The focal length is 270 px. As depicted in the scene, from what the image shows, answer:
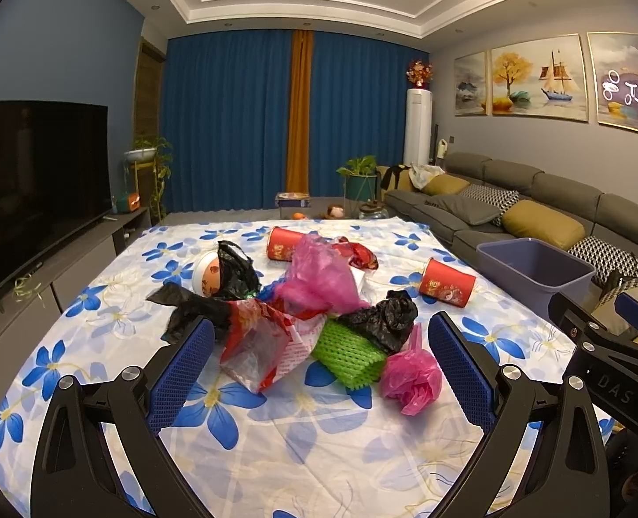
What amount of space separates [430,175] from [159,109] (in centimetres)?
342.5

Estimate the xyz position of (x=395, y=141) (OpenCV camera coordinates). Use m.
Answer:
(1.052, -1.592, 3.312)

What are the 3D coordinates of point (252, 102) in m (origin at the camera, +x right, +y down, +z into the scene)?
(-0.831, -1.923, 2.830)

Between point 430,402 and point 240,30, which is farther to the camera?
point 240,30

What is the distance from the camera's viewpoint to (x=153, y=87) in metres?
2.331

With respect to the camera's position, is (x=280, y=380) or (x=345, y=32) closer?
(x=280, y=380)

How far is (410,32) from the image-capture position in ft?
7.703

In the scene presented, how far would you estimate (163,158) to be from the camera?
2047 mm

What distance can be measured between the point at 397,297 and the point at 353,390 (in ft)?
0.383

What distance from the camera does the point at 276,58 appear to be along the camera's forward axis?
103.95 inches

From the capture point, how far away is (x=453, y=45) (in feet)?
7.516

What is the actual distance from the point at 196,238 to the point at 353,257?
408 millimetres

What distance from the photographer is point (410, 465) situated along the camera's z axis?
16.4 centimetres

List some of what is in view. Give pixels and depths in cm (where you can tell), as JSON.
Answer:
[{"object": "bright green foam net", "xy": [346, 353]}, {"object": "larger pink bag", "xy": [320, 278], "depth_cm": 27.7}, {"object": "red-and-white wrapper", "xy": [263, 338], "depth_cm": 26.1}, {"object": "black bag", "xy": [386, 318], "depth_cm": 27.9}, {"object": "small pink bag", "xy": [412, 380], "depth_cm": 21.4}, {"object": "table", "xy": [280, 426], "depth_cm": 20.5}]

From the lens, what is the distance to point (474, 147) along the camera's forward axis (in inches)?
97.62

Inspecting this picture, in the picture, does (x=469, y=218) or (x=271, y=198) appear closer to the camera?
(x=469, y=218)

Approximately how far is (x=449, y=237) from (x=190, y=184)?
3.015 m

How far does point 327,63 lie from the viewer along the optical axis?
9.057 feet
